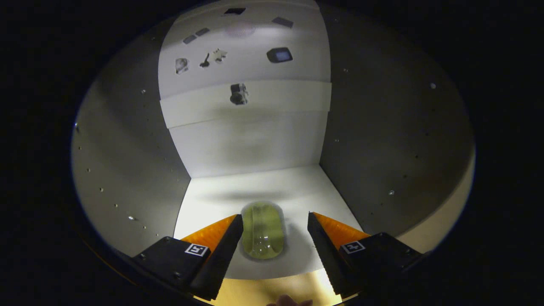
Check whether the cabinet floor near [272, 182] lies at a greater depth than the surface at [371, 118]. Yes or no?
Yes
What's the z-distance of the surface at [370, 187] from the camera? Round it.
17 centimetres
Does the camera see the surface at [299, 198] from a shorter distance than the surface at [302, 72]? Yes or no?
No
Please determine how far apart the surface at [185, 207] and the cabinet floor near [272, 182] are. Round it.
21 centimetres
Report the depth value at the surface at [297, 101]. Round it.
24 centimetres
